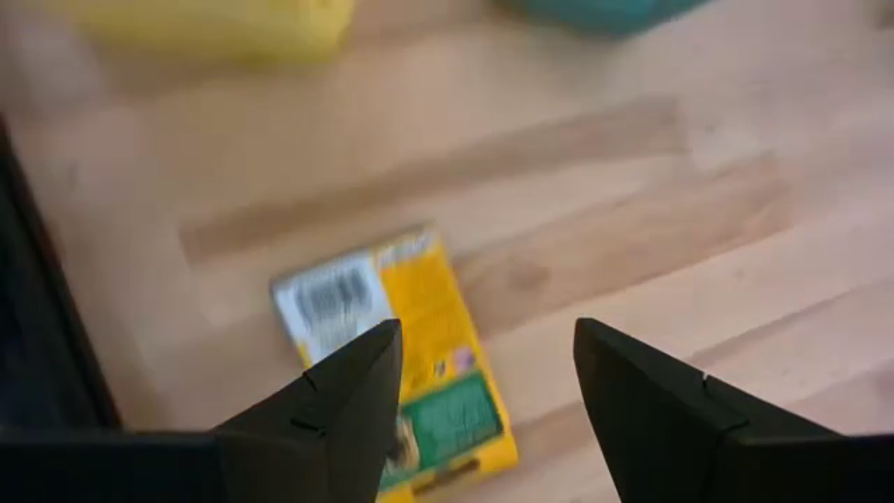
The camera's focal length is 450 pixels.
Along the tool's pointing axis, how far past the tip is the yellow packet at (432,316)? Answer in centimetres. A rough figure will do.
8
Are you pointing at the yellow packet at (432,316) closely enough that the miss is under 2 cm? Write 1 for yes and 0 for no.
0
